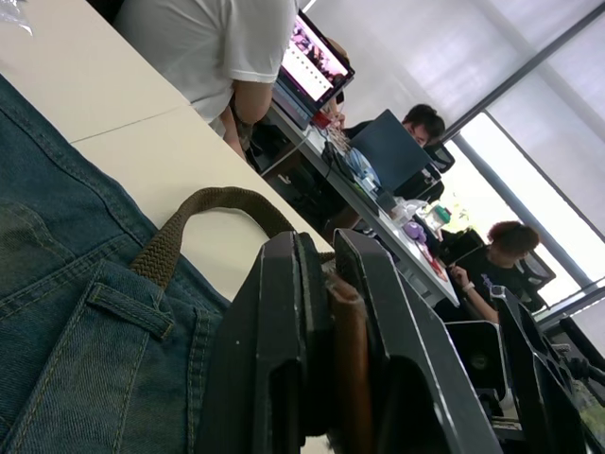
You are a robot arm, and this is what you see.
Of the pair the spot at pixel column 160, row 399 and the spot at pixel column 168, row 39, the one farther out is the spot at pixel column 168, row 39.
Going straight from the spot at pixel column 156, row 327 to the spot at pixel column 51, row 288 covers 5.5 cm.
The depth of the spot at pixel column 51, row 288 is 18.0 cm.
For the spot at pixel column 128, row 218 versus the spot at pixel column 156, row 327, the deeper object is the spot at pixel column 128, row 218.
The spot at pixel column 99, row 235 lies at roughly 22.3 cm from the camera.
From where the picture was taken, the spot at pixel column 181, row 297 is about 23.1 cm away.
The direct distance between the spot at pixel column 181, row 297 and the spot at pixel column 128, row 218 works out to 6.7 cm.
